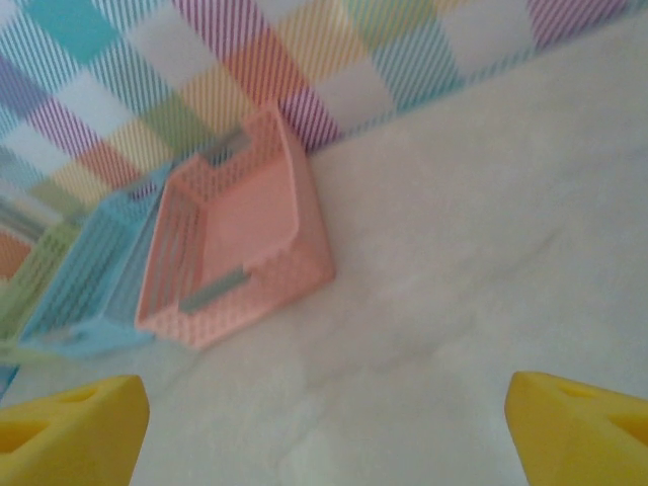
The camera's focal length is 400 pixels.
Say the depth of the point at (x=286, y=164). Give it in millimeters. A rough figure will do.
590 mm.

Say the depth of the point at (x=239, y=135). Give it in millimeters. A rough figure will do.
577 mm.

Say the depth of the point at (x=310, y=327). Give it in millimeters. A rough figure will do.
389 mm.

Say the depth of the point at (x=306, y=304). Give it in millimeters. A rough figure will do.
409 mm.

Say the depth of the point at (x=354, y=39). Give it in millimeters. A rough figure will do.
481 mm.

Say the depth of the point at (x=370, y=201). Give it in millimeters. A rough figure will do.
446 mm.

